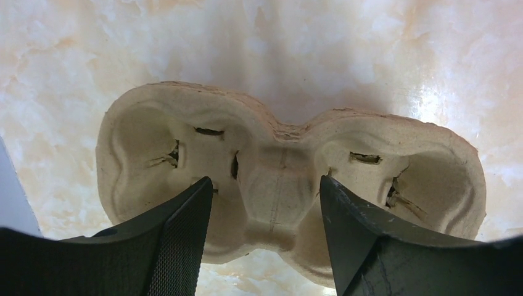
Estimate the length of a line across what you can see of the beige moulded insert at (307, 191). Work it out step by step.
Actual span ≈ 21.1 cm
Opposite edges: (96, 158), (482, 220)
Apparent span = sqrt((482 - 96)^2 + (220 - 158)^2) = 391 px
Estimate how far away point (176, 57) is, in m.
0.210
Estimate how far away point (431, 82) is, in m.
0.196
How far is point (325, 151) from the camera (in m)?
0.178
